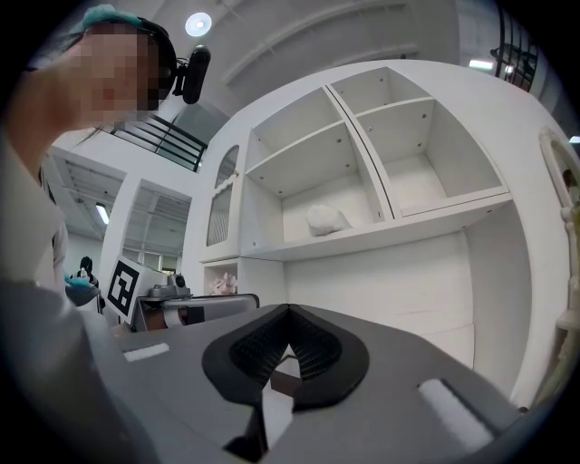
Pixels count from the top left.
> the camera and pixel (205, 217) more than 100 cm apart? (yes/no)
no
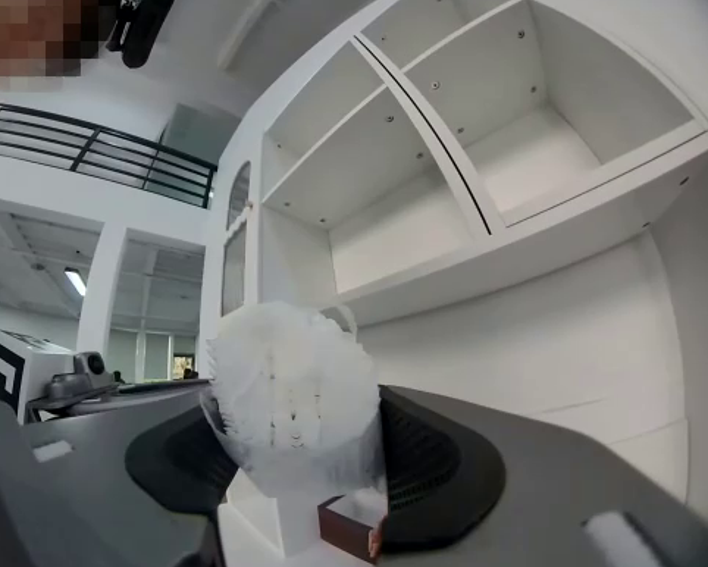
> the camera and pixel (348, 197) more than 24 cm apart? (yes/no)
yes
